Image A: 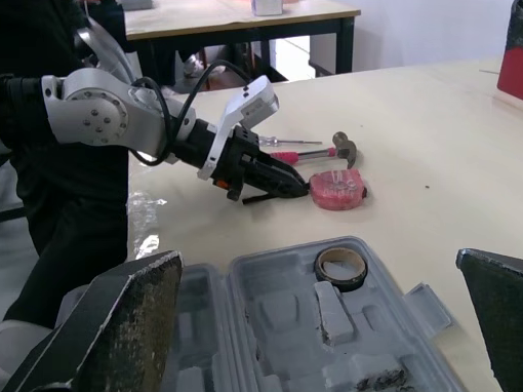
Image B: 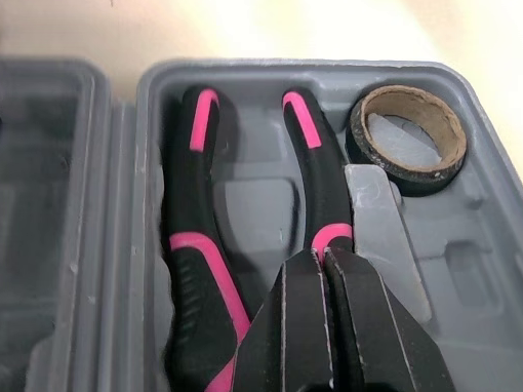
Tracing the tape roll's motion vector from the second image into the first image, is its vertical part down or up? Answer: down
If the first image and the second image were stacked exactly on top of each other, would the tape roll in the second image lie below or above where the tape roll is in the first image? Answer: above
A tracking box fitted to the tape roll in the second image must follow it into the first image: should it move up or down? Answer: down
